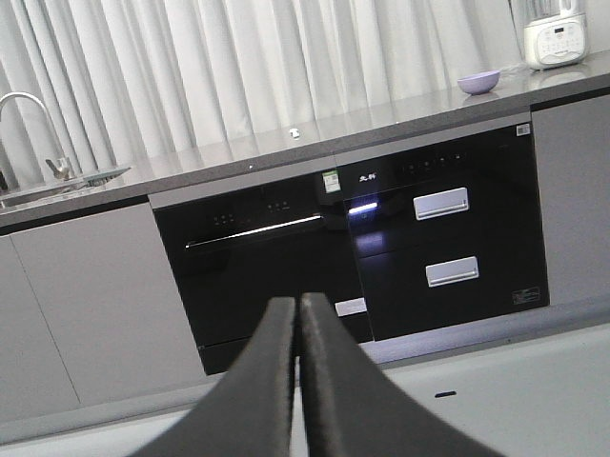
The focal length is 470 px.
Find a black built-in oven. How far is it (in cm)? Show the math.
Pixel: (246, 247)
Endpoints: (180, 292), (351, 250)
Apparent span = sqrt((351 - 180)^2 + (292 - 250)^2) = 176 px
True span ≈ 57.2 cm
Distance = focal length * true span / apparent span = 470 * 57.2 / 176 = 152.8 cm
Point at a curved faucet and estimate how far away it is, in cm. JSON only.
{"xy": [64, 171], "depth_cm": 190.9}
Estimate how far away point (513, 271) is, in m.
1.549
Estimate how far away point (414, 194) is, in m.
1.471
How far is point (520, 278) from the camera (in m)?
1.556
